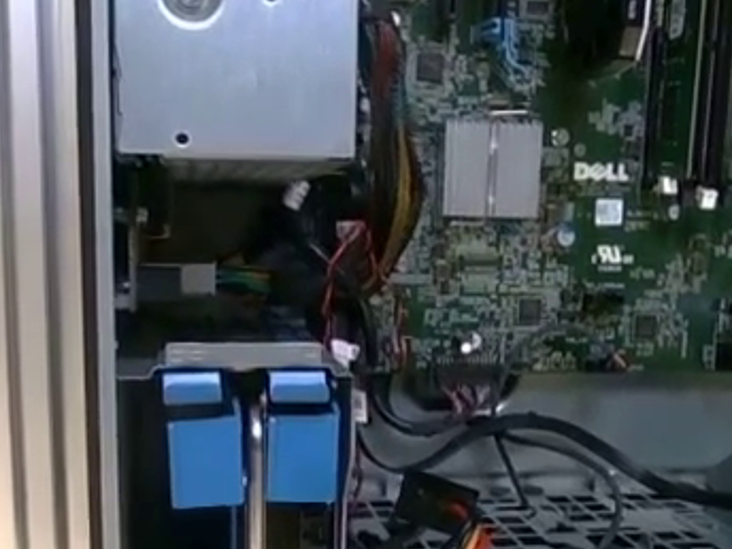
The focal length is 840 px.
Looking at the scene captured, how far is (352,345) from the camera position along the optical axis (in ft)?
1.128

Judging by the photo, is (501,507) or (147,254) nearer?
(147,254)

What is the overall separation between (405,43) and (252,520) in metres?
0.225

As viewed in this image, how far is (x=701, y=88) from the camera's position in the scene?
400 mm

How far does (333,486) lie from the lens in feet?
0.802

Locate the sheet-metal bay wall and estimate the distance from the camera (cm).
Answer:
(118, 496), 22.3 cm

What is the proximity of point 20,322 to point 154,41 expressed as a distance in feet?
0.678

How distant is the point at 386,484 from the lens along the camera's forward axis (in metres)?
0.391

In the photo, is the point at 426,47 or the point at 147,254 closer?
the point at 147,254

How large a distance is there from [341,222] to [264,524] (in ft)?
0.454

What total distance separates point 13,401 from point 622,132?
30.8cm

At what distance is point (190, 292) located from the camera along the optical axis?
0.942 feet

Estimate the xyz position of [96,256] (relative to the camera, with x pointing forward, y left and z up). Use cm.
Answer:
(21.5, 7.0, 0.5)

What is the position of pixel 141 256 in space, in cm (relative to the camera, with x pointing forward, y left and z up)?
(25.5, 6.9, 0.5)

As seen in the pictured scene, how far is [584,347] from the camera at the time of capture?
40.8 cm

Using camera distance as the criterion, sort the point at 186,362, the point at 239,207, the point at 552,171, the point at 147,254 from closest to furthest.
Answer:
1. the point at 186,362
2. the point at 147,254
3. the point at 239,207
4. the point at 552,171

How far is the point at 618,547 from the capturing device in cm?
34.2

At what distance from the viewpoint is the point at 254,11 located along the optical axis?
22.5 cm
